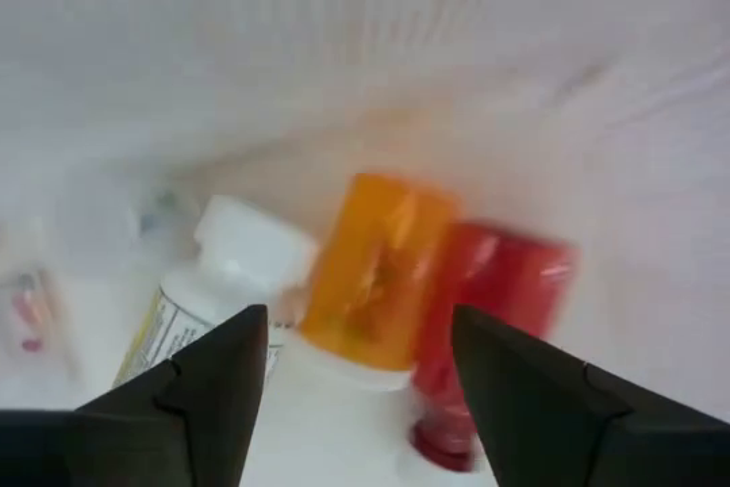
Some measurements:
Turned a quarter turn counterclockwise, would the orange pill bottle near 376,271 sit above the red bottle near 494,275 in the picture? no
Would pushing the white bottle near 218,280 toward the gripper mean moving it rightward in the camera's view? yes
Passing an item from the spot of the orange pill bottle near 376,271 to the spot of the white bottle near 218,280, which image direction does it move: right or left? left
